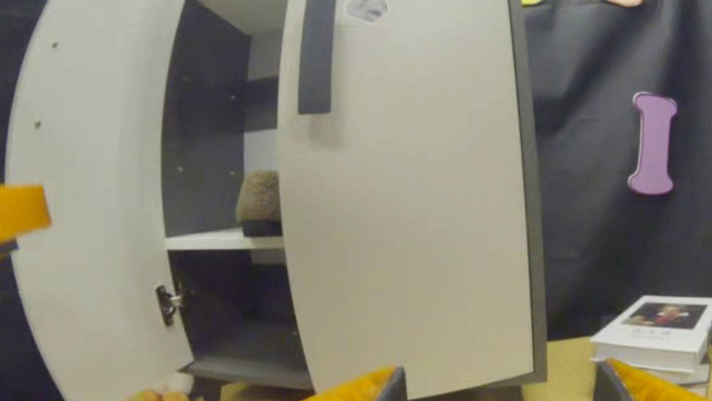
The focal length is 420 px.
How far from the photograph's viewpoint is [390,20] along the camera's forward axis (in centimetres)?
40.8

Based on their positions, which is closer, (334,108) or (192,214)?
(334,108)

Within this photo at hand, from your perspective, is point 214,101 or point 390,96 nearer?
point 390,96

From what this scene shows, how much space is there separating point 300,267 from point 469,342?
0.20 meters

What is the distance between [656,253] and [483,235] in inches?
27.88

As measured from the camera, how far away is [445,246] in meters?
0.41

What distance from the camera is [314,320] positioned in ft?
1.28

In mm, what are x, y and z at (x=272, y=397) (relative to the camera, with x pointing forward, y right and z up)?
(632, -177, -383)

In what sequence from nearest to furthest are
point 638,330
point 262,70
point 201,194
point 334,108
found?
point 334,108 < point 638,330 < point 201,194 < point 262,70

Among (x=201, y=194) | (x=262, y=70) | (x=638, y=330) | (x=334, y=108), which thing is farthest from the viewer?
(x=262, y=70)

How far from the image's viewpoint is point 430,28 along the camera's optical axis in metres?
0.41

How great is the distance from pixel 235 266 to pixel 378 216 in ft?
1.43

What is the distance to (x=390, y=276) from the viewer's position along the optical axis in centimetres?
40.1

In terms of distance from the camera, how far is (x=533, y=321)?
41.3 cm

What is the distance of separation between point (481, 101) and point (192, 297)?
520 mm

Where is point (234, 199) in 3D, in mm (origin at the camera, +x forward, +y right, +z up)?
(757, -238, 4)

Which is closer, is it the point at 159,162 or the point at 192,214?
the point at 159,162

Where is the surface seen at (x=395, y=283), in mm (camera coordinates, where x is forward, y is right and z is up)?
(402, 37, -96)

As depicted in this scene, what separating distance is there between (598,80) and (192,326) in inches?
41.79

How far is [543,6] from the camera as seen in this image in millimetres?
876

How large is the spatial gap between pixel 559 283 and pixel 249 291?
27.81 inches

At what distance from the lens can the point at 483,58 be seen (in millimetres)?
409

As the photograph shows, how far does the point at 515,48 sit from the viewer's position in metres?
0.41
